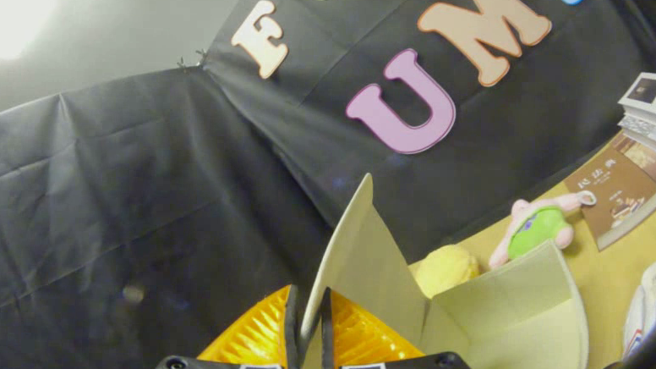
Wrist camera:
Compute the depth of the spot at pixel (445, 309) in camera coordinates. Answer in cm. 35 cm
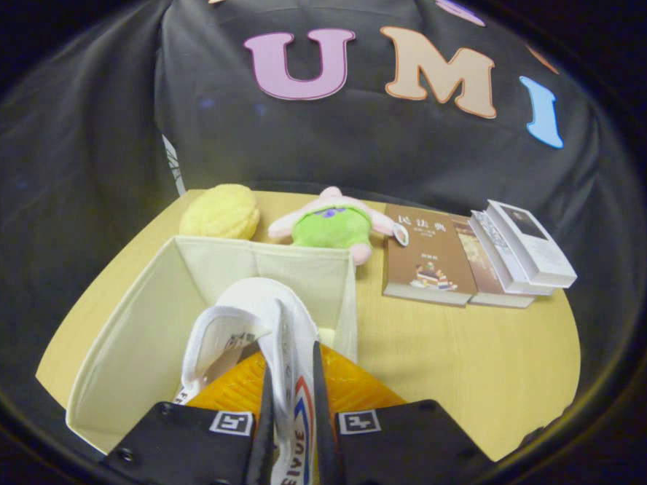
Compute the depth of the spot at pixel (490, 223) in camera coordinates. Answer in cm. 47 cm
